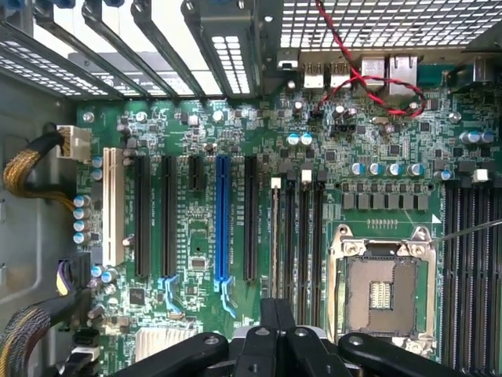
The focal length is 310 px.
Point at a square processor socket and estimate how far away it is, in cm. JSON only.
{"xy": [380, 283], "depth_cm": 22.5}
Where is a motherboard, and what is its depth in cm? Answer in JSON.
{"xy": [218, 206], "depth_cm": 22.3}
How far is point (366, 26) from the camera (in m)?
0.16
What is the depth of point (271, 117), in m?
0.23
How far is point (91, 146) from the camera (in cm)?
23.6
